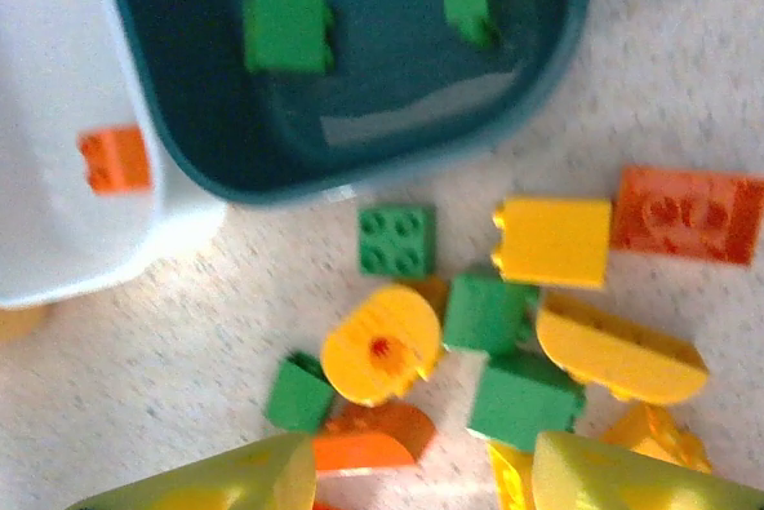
To reach the square yellow brick seen at (555, 238), which way would the small green plastic brick seen at (396, 234) need to slide across the image, right or left?
Right
For reaching the small green plastic brick seen at (396, 234), does the teal tray seen at (411, 98) go up or down in the picture?
Down
Given the location of the teal tray seen at (411, 98), what camera-frame translation (left/right, up/down, forward/back) would bring the square yellow brick seen at (555, 238) to it?
5.4 cm left; 6.4 cm up; 3.6 cm forward
Is 28 cm of forward travel enough to carry the fingertips beyond the point where they line up with the small green plastic brick seen at (396, 234)? Write 1 for yes and 0 for no.
1
